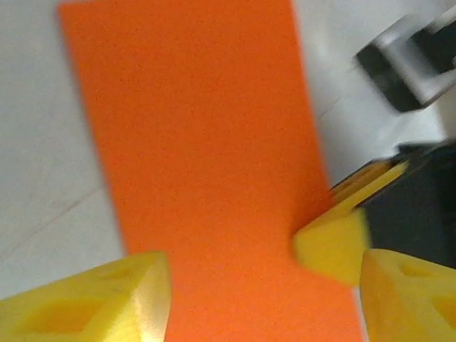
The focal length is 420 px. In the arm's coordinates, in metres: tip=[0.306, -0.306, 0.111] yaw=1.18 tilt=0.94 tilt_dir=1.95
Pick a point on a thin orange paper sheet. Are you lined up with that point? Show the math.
Thin orange paper sheet: pixel (189, 73)
Spot straight below the gripper: (96, 234)
Offset right in the picture ≈ 0.027 m
Offset up in the picture ≈ 0.063 m
Picture right, in the arm's axes = (cos(yaw), sin(yaw)) = (cos(1.18), sin(1.18)) = (0.381, 0.925)
Picture up, in the arm's axes = (-sin(yaw), cos(yaw)) = (-0.925, 0.381)
Move = offset right × picture right + offset up × picture up = 0.027 × (0.381, 0.925) + 0.063 × (-0.925, 0.381) = (-0.048, 0.049) m
Target = tip + move = (0.306, -0.306) + (-0.048, 0.049) = (0.258, -0.257) m
Distance to move = √((-0.048)² + 0.049²) = 0.069 m
Lined up (within 0.02 m)? 0.069 ≥ 0.02, so no
